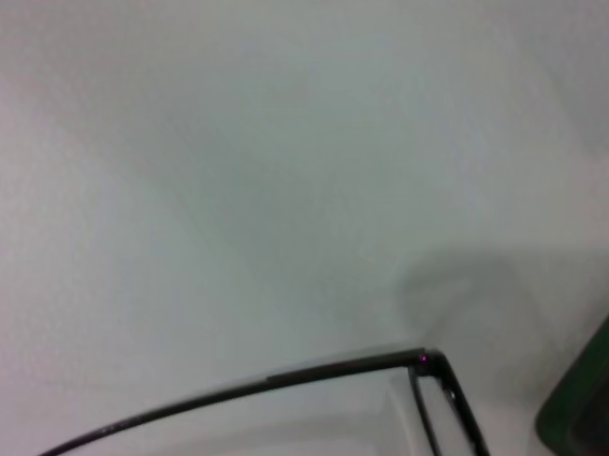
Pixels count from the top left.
please estimate depth for the spot at (438, 48)
Answer:
8.4 in.
how far away is the spot at (266, 18) from the camera in this shot
Answer:
8.0 in.
What depth does the camera see the spot at (524, 15) at?
Answer:
8.5 in.
From the viewpoint of this shot, is the spot at (115, 4) under 4 in away?
Answer:
No.
Give the depth of the spot at (177, 310) relative to the camera.
Answer:
8.0 in.
How far off is the spot at (131, 439) from the spot at (266, 18)?
Answer:
5.4 in.
